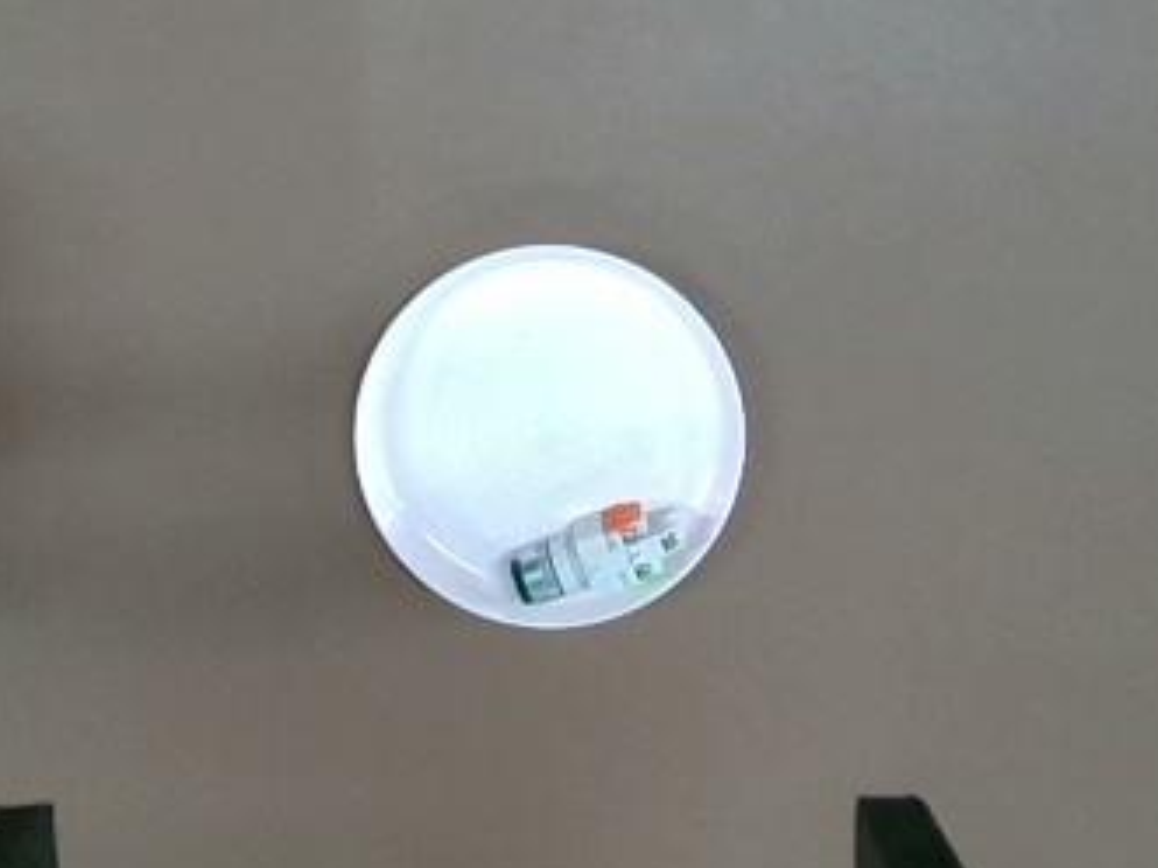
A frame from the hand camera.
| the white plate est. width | 185 mm. |
